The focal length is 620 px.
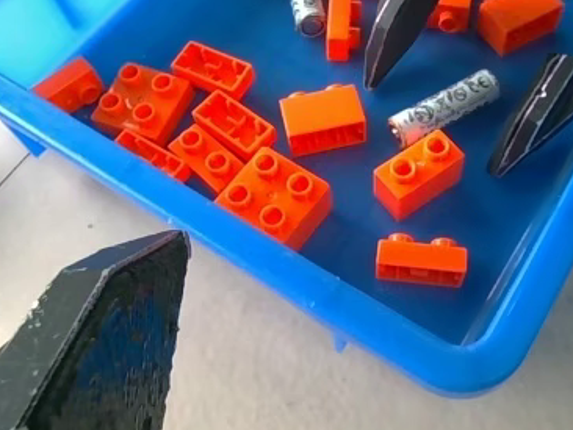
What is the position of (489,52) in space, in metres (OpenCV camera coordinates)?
(0.084, -0.068, 0.249)

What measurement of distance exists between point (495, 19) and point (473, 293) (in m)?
0.11

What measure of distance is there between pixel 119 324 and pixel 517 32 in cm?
21.7

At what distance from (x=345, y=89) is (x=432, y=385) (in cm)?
12.6

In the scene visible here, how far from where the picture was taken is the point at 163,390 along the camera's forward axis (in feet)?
0.29

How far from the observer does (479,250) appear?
0.696ft

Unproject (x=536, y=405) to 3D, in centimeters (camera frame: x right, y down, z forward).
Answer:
(8.0, 6.2, 19.1)

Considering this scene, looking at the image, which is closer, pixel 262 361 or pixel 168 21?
pixel 262 361

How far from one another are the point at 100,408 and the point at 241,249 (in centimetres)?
10.0

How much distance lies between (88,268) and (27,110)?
14.2 centimetres

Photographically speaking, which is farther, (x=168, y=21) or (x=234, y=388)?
(x=168, y=21)

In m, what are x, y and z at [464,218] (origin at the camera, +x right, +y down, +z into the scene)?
(0.064, 0.001, 0.218)

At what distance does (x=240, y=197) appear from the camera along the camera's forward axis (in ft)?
0.70

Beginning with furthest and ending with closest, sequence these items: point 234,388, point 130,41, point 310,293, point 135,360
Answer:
1. point 130,41
2. point 234,388
3. point 310,293
4. point 135,360

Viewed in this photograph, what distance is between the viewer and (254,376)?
8.31 inches

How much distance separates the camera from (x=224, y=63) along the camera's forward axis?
0.25m

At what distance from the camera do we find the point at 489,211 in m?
0.22

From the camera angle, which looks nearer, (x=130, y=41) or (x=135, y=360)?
(x=135, y=360)

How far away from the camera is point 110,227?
0.24 metres

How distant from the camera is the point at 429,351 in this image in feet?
0.48

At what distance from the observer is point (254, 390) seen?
0.685 ft

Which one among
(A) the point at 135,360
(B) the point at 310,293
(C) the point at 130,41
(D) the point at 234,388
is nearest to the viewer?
(A) the point at 135,360

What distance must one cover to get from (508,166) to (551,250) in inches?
2.43
